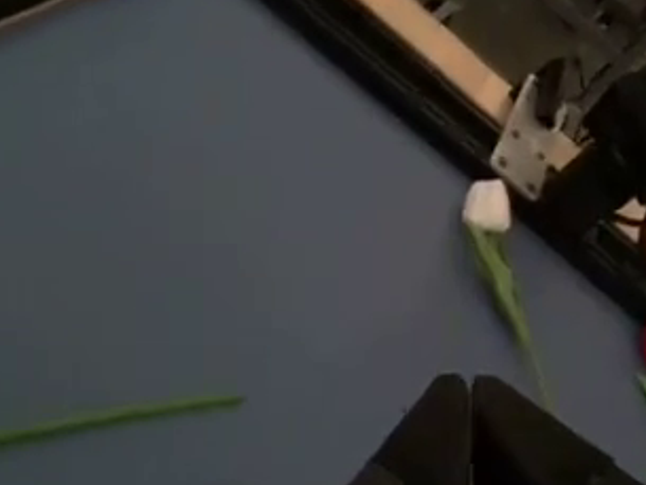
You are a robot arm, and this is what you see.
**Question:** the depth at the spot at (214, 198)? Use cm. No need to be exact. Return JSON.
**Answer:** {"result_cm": 41}

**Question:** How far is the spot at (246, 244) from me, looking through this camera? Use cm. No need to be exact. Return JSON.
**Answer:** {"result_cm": 40}

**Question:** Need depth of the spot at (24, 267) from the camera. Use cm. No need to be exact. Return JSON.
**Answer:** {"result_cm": 33}

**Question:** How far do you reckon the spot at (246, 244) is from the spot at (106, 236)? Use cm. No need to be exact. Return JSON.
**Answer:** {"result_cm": 8}

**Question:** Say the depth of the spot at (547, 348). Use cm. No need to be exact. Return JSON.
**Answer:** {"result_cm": 48}

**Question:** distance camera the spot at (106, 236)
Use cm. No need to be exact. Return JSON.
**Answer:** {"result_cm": 36}

